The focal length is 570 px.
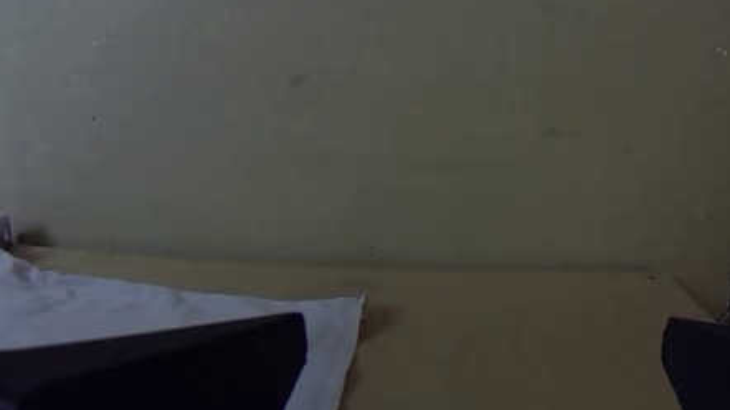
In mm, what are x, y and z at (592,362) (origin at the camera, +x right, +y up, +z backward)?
(158, -115, -372)

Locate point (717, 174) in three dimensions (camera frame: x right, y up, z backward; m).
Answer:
(0.370, 0.031, -0.518)

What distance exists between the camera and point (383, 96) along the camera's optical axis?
0.548m

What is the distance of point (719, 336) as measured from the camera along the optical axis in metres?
0.076

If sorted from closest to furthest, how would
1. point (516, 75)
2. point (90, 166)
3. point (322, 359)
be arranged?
point (322, 359) < point (516, 75) < point (90, 166)

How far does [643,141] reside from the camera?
0.522 m

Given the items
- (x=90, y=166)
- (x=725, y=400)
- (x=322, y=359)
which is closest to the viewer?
(x=725, y=400)

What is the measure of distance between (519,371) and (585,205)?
240 millimetres

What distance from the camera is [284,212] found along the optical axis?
0.587 m

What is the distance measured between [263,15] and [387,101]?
6.11 inches

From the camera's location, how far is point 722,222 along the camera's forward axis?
52.8cm

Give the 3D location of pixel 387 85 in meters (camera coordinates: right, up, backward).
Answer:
(0.020, 0.116, -0.545)

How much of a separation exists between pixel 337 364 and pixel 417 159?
0.796 feet

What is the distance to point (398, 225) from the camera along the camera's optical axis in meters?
0.573

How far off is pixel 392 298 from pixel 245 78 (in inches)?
10.38

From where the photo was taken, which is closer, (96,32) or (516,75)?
(516,75)

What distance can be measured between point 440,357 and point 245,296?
18.7 cm

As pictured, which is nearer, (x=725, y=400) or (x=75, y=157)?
(x=725, y=400)

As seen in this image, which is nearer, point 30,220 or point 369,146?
point 369,146

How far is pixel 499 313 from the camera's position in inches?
18.14

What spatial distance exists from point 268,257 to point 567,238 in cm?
31.3

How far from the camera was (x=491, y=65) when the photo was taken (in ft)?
1.728

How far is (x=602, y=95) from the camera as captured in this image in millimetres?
518
